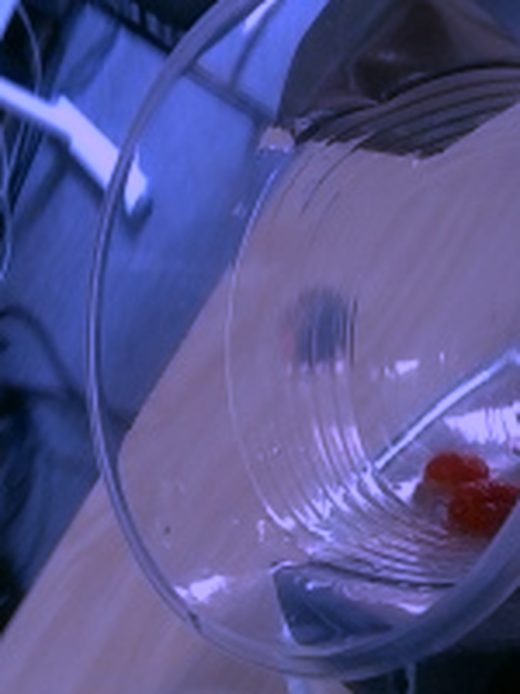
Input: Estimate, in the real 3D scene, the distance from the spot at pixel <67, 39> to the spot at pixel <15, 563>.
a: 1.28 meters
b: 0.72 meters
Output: a
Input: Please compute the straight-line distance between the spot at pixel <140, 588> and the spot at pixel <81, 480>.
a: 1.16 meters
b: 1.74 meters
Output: a
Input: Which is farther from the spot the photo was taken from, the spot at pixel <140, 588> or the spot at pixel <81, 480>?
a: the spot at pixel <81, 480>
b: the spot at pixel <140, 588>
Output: a
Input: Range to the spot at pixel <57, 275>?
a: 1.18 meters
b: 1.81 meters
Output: b
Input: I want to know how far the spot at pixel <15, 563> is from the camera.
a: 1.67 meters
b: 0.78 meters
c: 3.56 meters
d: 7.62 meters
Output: a
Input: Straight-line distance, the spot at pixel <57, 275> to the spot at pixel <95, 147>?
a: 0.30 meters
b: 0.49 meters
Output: a
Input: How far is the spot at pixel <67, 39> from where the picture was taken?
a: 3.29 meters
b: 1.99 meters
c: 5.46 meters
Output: b
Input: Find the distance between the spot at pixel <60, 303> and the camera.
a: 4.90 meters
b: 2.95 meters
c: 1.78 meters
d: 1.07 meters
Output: c
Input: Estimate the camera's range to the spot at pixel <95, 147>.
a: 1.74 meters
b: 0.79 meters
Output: a
